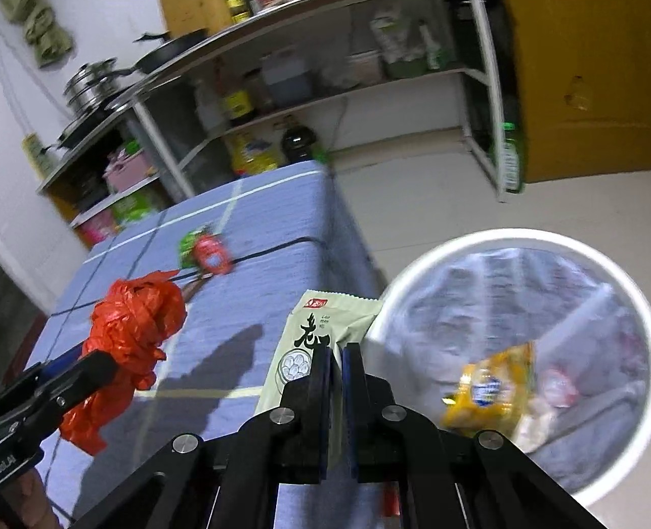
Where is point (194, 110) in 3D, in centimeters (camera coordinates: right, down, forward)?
(-52.8, -62.6, 107.3)

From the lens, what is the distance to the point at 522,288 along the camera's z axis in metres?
0.266

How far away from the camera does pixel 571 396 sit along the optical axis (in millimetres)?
214

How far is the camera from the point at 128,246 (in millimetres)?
496

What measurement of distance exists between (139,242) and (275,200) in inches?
11.08

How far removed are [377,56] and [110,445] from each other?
1.163 meters

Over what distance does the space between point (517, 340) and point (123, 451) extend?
0.413 m

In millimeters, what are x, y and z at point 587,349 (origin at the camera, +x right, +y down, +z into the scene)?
(241, 76, 204)

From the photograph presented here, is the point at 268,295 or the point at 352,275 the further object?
the point at 352,275

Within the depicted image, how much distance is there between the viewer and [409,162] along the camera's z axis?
121.8 centimetres

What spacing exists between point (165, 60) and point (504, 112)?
43.68 inches

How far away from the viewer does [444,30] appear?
2.689 feet

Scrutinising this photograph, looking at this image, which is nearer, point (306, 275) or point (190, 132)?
point (306, 275)

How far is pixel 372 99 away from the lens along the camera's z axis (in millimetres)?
1117

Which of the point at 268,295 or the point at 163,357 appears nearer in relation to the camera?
the point at 163,357

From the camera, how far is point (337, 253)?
34.9 centimetres

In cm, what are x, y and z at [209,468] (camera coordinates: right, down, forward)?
(-2.9, 4.9, 6.1)

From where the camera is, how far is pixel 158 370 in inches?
9.87

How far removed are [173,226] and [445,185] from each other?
911mm

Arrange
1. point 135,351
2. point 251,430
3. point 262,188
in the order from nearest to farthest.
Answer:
point 251,430 < point 135,351 < point 262,188

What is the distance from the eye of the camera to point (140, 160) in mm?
866

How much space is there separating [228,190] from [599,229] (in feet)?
3.215

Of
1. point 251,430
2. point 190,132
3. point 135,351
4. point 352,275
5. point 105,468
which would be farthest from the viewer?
point 190,132
